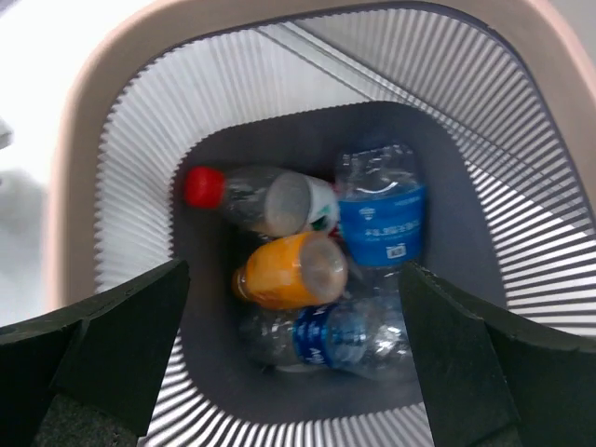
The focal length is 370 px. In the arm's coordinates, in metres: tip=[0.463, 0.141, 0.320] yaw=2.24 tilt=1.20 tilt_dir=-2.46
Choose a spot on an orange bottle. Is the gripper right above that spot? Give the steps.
Orange bottle: at (299, 270)
Going straight down, the gripper lands at: (303, 308)
Error right in the picture ≈ -0.003 m
Error up in the picture ≈ 0.028 m
Picture right, in the arm's axes = (cos(yaw), sin(yaw)) = (cos(2.24), sin(2.24)) = (-0.620, 0.784)
Picture up, in the arm's axes = (-sin(yaw), cos(yaw)) = (-0.784, -0.620)
Move = error right × picture right + error up × picture up = -0.003 × (-0.620, 0.784) + 0.028 × (-0.784, -0.620) = (-0.020, -0.020) m
New position = tip + move = (0.463, 0.141) + (-0.020, -0.020) = (0.443, 0.121) m
Length of the move = √((-0.020)² + (-0.020)²) = 0.028 m
Lined up (within 0.02 m)? 0.028 ≥ 0.02, so no
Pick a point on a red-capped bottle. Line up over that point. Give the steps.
Red-capped bottle: at (276, 202)
Going straight down, the gripper lands at: (303, 308)
Error right in the picture ≈ -0.023 m
Error up in the picture ≈ 0.085 m
Picture right, in the arm's axes = (cos(yaw), sin(yaw)) = (cos(2.24), sin(2.24)) = (-0.620, 0.784)
Picture up, in the arm's axes = (-sin(yaw), cos(yaw)) = (-0.784, -0.620)
Move = error right × picture right + error up × picture up = -0.023 × (-0.620, 0.784) + 0.085 × (-0.784, -0.620) = (-0.052, -0.071) m
New position = tip + move = (0.463, 0.141) + (-0.052, -0.071) = (0.411, 0.070) m
Length of the move = √((-0.052)² + (-0.071)²) = 0.088 m
Lined up already (within 0.02 m)? 0.088 ≥ 0.02, so no
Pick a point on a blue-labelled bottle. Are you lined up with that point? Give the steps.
Blue-labelled bottle: at (379, 185)
Going straight down, the gripper lands at: (303, 308)
Error right in the picture ≈ 0.065 m
Error up in the picture ≈ 0.099 m
Picture right, in the arm's axes = (cos(yaw), sin(yaw)) = (cos(2.24), sin(2.24)) = (-0.620, 0.784)
Picture up, in the arm's axes = (-sin(yaw), cos(yaw)) = (-0.784, -0.620)
Move = error right × picture right + error up × picture up = 0.065 × (-0.620, 0.784) + 0.099 × (-0.784, -0.620) = (-0.118, -0.010) m
New position = tip + move = (0.463, 0.141) + (-0.118, -0.010) = (0.345, 0.131) m
Length of the move = √((-0.118)² + (-0.010)²) = 0.118 m
Lined up (within 0.02 m)? 0.118 ≥ 0.02, so no
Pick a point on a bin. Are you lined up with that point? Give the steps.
Bin: at (482, 84)
Going straight down, the gripper lands at: (303, 308)
Error right in the picture ≈ 0.109 m
Error up in the picture ≈ 0.117 m
Picture right, in the arm's axes = (cos(yaw), sin(yaw)) = (cos(2.24), sin(2.24)) = (-0.620, 0.784)
Picture up, in the arm's axes = (-sin(yaw), cos(yaw)) = (-0.784, -0.620)
Move = error right × picture right + error up × picture up = 0.109 × (-0.620, 0.784) + 0.117 × (-0.784, -0.620) = (-0.159, 0.013) m
New position = tip + move = (0.463, 0.141) + (-0.159, 0.013) = (0.304, 0.154) m
Length of the move = √((-0.159)² + 0.013²) = 0.160 m
Lined up (within 0.02 m)? 0.160 ≥ 0.02, so no
